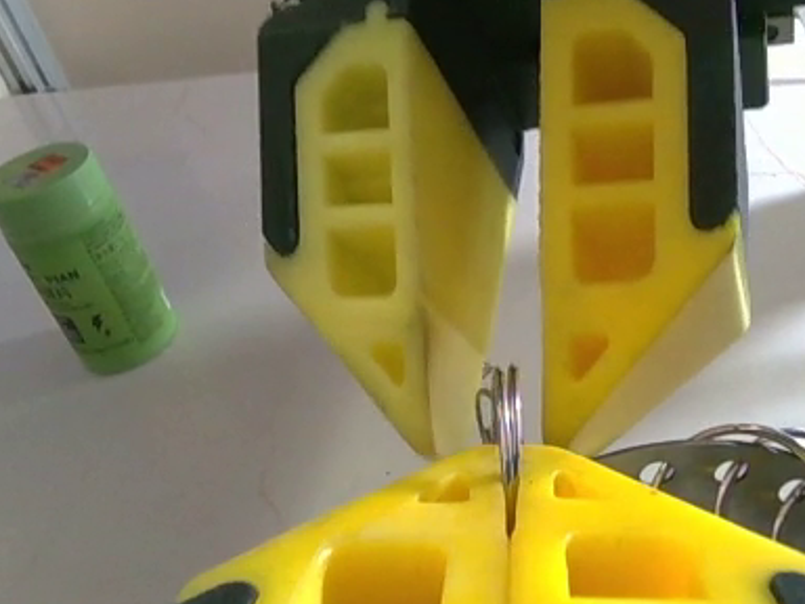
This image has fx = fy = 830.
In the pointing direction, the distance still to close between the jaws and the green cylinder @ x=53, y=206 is 9.8 in.
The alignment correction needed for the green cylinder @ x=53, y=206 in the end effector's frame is 7.8 in left and 3.6 in down.
